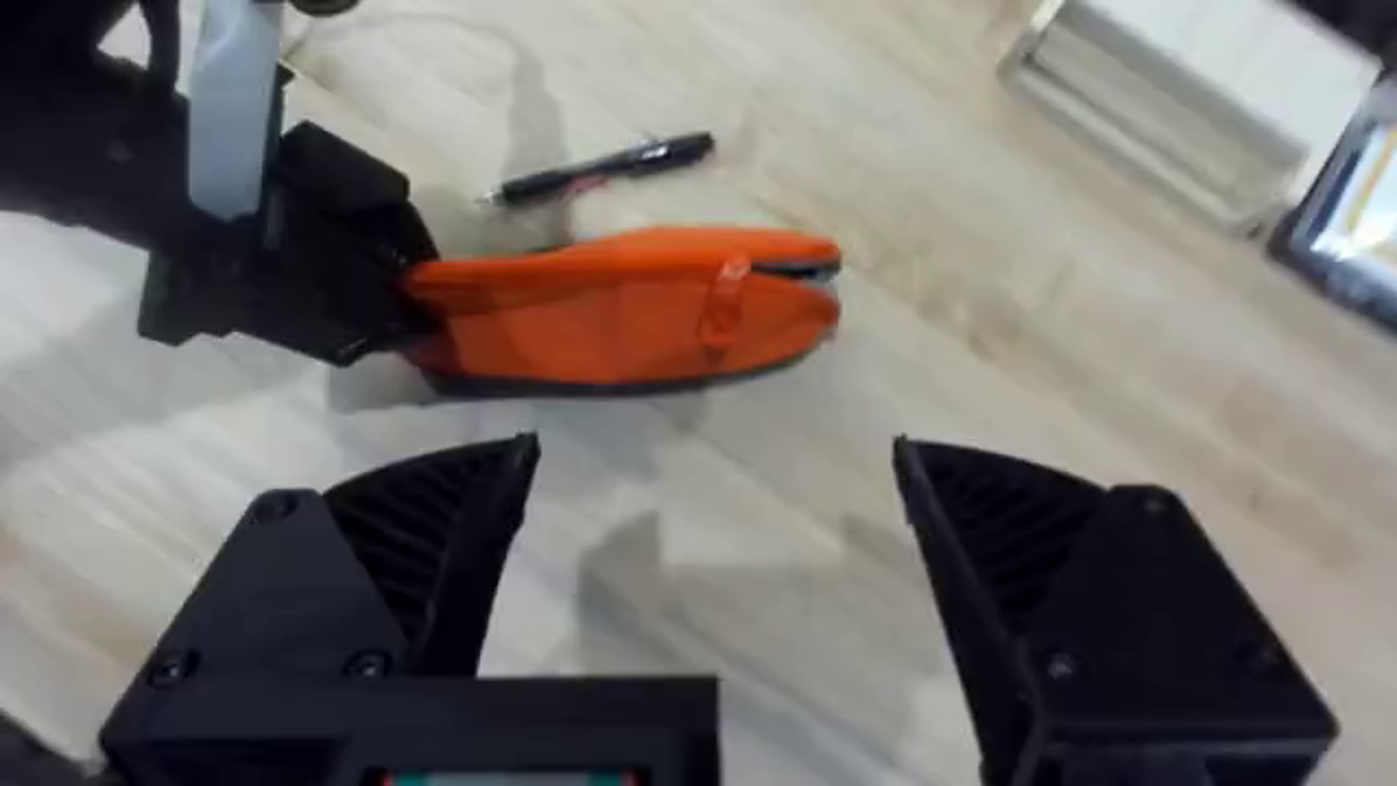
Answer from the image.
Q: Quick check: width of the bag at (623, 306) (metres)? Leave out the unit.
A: 0.079
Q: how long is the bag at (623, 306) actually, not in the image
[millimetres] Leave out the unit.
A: 192
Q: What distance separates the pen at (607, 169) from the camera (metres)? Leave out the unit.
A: 0.469
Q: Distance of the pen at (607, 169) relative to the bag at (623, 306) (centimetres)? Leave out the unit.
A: 13.0
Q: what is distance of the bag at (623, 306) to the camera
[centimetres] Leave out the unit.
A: 37.6
